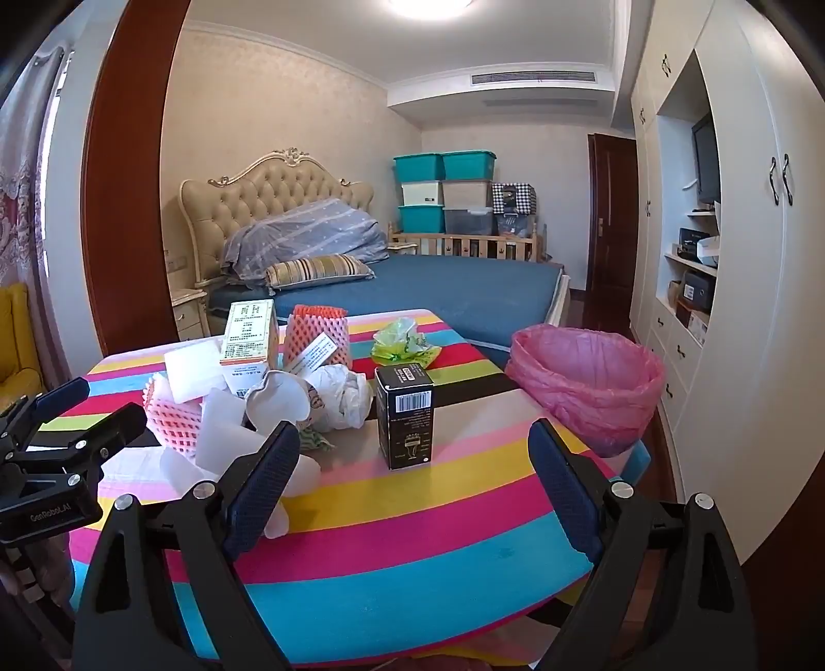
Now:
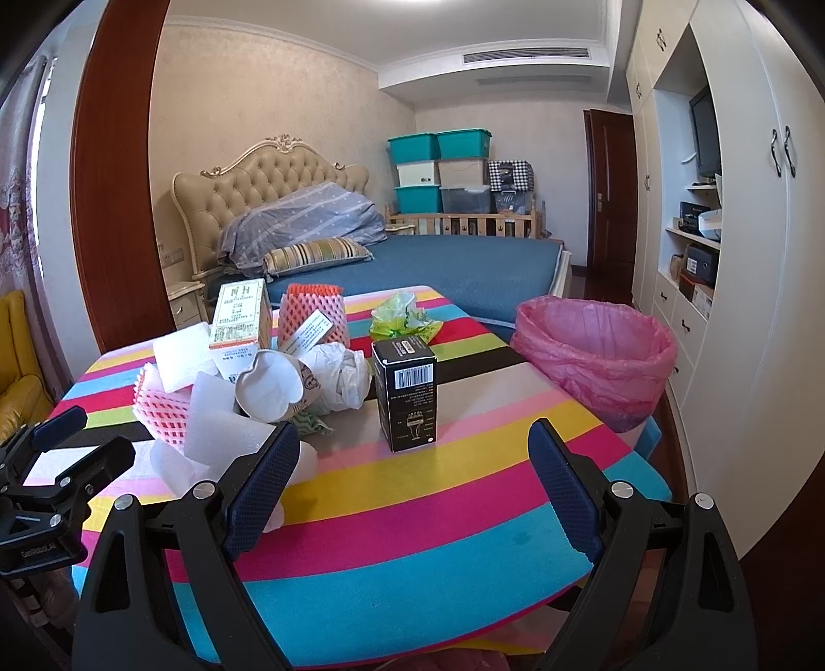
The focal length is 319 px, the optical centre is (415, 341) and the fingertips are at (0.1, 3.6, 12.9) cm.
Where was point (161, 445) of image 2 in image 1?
[169, 452]
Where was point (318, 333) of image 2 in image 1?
[323, 355]
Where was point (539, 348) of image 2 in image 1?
[531, 376]
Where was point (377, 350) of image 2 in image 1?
[379, 376]
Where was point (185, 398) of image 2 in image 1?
[193, 409]
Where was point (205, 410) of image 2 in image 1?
[216, 424]
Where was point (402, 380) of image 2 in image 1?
[402, 404]
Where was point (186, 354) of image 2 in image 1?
[196, 368]
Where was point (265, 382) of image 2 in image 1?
[274, 400]
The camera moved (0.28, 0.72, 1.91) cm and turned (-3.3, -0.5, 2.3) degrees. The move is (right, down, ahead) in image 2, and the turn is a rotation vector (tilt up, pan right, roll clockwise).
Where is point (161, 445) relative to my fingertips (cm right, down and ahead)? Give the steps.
In image 1: (169, 452)
Lens distortion: too large to triangulate
Estimated depth ≈ 16.8 cm
Right of the camera ≈ -18.5 cm
Down from the camera ≈ 7.6 cm
Offset = (right, down, depth) - fingertips = (-18.5, 7.6, 16.8) - (0.1, 3.6, 12.9) = (-18.6, 4.0, 3.9) cm
Would the fingertips close on that exact spot? no
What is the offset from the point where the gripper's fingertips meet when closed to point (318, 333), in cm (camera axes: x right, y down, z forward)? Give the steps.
In image 1: (323, 355)
Lens distortion: small
With the camera's turn undone = (323, 355) rotated by (3.3, 0.5, -2.3) degrees = (326, 340)
Disparity in x = 326 - 318 = 8 px, too small to triangulate
Estimated depth ≈ 30.6 cm
Right of the camera ≈ -9.5 cm
Down from the camera ≈ -0.7 cm
Offset = (right, down, depth) - fingertips = (-9.5, -0.7, 30.6) - (0.1, 3.6, 12.9) = (-9.6, -4.3, 17.7) cm
Would the fingertips close on that exact spot? no
